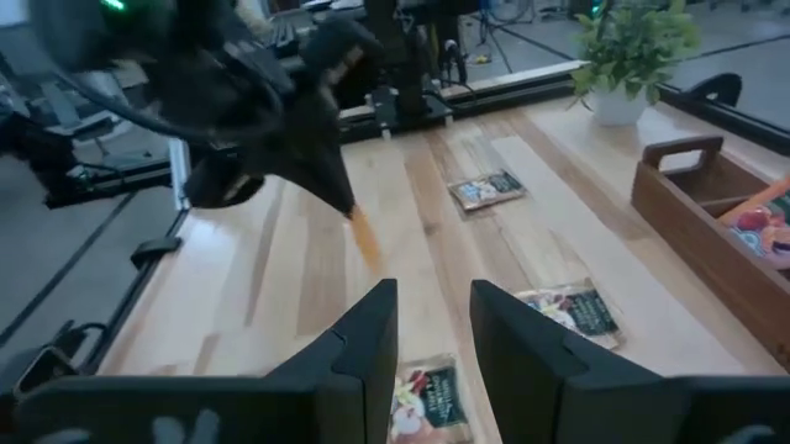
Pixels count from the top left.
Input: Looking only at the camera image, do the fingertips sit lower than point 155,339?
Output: No.
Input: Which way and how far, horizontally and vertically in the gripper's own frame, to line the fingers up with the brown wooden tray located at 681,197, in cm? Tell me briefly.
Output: Shift 22.9 centimeters right and 4.1 centimeters down.
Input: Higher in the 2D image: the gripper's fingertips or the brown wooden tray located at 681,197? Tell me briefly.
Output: In the 2D image, the brown wooden tray located at 681,197 appears higher than the gripper's fingertips.
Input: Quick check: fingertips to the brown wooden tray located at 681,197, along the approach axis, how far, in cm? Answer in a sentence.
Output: Depth-wise, along the approach, the brown wooden tray located at 681,197 lies in front of the fingers by 22.5 centimeters.
